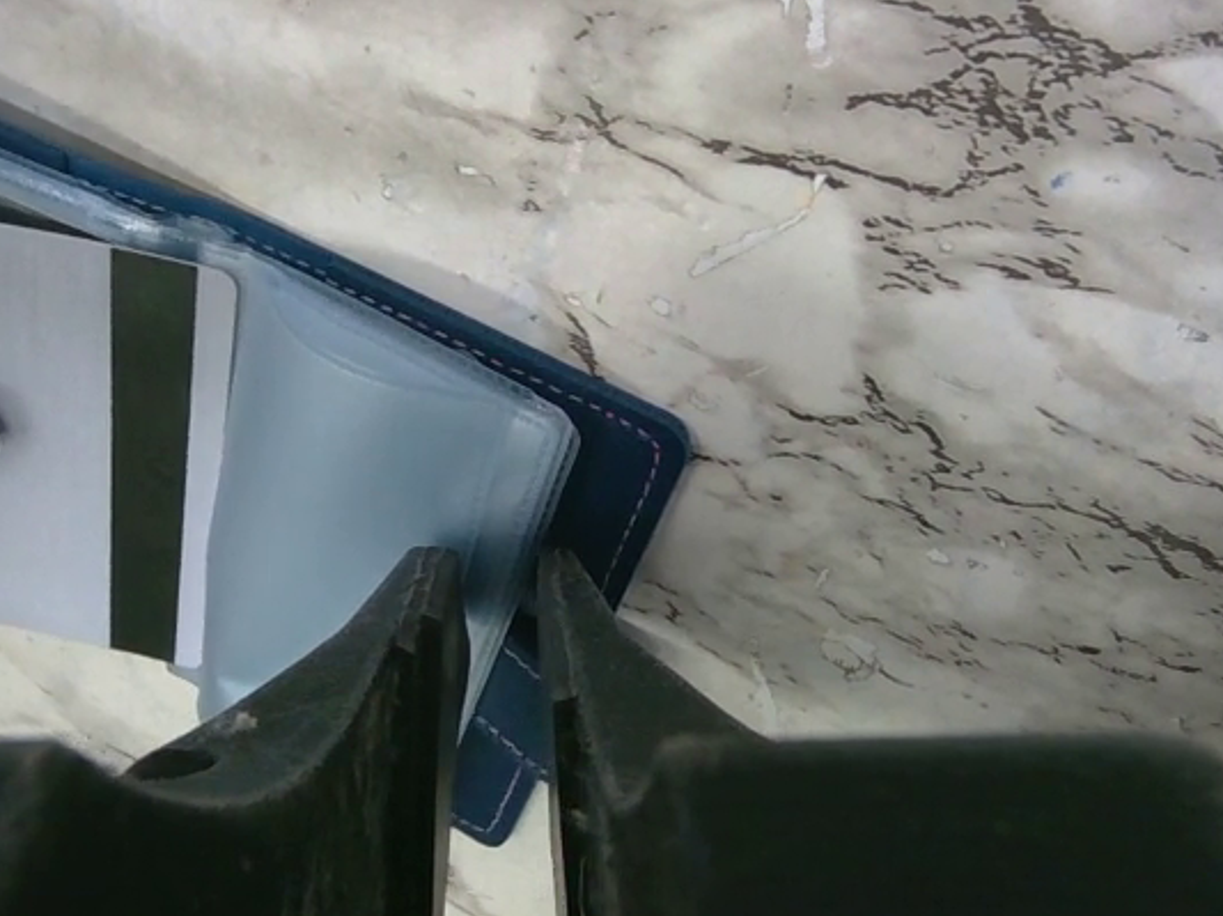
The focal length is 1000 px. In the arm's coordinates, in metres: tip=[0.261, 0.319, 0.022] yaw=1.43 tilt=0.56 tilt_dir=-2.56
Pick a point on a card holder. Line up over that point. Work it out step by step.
Card holder: pixel (86, 196)
Where the gripper would land: (497, 568)
Gap right in the picture ≈ -0.063 m
Gap up in the picture ≈ 0.052 m
Picture right, in the arm's axes = (cos(yaw), sin(yaw)) = (cos(1.43), sin(1.43)) = (0.140, 0.990)
Picture up, in the arm's axes = (-sin(yaw), cos(yaw)) = (-0.990, 0.140)
Move = gap right × picture right + gap up × picture up = -0.063 × (0.140, 0.990) + 0.052 × (-0.990, 0.140) = (-0.060, -0.055) m
New position = tip + move = (0.261, 0.319) + (-0.060, -0.055) = (0.201, 0.264) m
Distance to move = √((-0.060)² + (-0.055)²) = 0.081 m
Lined up before moving (within 0.02 m)? 0.081 ≥ 0.02, so no
